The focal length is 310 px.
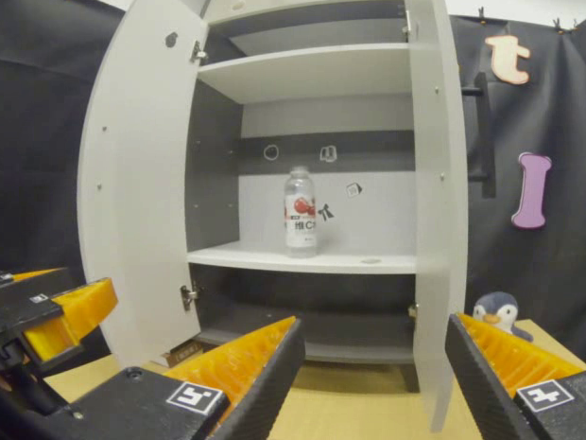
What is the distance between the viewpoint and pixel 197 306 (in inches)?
25.47

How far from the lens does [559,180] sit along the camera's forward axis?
28.62 inches

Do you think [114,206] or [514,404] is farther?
[114,206]

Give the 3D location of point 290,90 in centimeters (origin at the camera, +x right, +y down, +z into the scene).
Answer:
(-2.1, -36.6, 70.3)

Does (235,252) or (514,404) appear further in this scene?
(235,252)

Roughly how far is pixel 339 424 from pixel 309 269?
1.142ft

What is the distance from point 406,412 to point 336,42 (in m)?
0.988

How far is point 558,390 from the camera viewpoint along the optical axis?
0.164 ft

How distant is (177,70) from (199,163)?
23.9 cm

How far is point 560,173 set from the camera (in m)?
0.723

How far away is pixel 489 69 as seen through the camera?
78.8cm

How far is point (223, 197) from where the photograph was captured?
77.5 cm

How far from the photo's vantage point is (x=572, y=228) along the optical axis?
720 millimetres

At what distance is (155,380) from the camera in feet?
0.272

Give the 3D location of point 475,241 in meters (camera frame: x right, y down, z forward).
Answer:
(0.592, 0.091, 0.860)

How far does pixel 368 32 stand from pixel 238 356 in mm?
786

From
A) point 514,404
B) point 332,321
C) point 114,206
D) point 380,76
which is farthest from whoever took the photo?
point 332,321

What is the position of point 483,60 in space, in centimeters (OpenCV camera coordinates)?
(65.7, -66.8, 79.3)

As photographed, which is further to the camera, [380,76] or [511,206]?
[511,206]

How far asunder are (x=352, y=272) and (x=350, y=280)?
1.268 feet

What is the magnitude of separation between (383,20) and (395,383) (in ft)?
3.091

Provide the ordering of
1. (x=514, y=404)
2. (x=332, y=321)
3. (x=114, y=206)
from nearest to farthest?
(x=514, y=404) < (x=114, y=206) < (x=332, y=321)

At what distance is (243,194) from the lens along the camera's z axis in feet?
2.821
